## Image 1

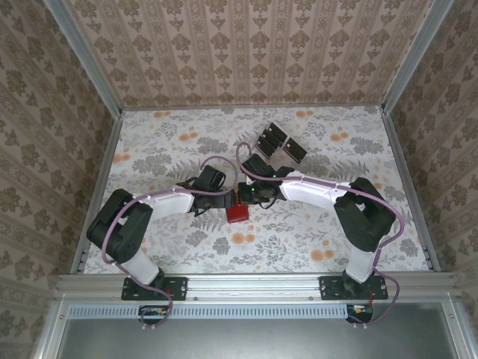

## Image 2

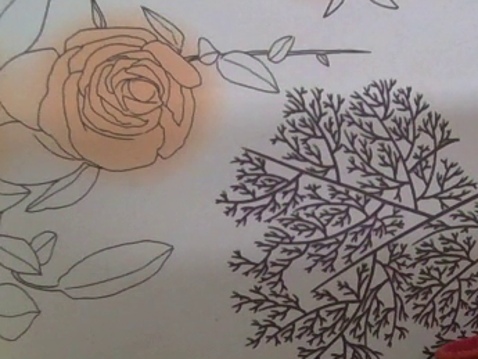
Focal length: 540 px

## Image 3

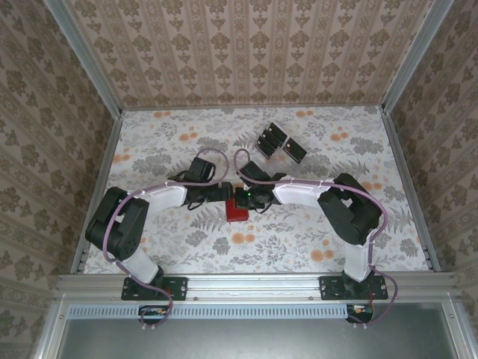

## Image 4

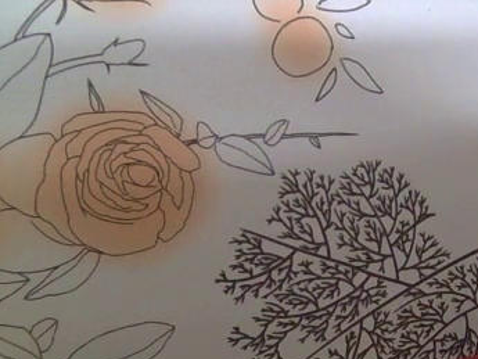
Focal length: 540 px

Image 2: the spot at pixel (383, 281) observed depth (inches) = 4
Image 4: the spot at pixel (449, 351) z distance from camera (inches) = 4
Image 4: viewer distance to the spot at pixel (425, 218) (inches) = 4
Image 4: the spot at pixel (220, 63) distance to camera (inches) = 4
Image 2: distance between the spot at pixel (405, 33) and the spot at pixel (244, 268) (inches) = 2
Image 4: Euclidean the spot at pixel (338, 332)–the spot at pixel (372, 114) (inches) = 2
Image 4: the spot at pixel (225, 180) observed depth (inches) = 4
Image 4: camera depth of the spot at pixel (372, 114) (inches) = 4
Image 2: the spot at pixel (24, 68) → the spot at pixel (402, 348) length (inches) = 3
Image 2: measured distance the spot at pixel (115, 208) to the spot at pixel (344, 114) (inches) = 2
